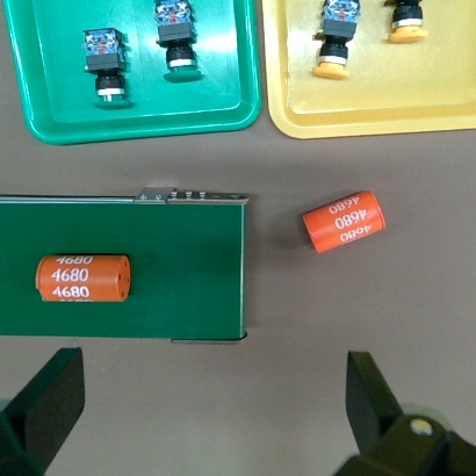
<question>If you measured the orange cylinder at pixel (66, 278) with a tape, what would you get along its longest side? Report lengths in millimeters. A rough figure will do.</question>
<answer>The longest visible dimension of the orange cylinder at pixel (66, 278) is 91 millimeters.</answer>
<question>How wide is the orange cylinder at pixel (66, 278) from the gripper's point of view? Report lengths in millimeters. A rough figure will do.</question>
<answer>The orange cylinder at pixel (66, 278) measures 45 millimeters across.</answer>
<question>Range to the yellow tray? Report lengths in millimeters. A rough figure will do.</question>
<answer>The yellow tray lies at roughly 485 millimeters from the camera.</answer>
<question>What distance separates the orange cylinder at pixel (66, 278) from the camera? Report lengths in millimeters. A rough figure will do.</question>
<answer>From the viewpoint of this photo, the orange cylinder at pixel (66, 278) is 441 millimeters away.</answer>
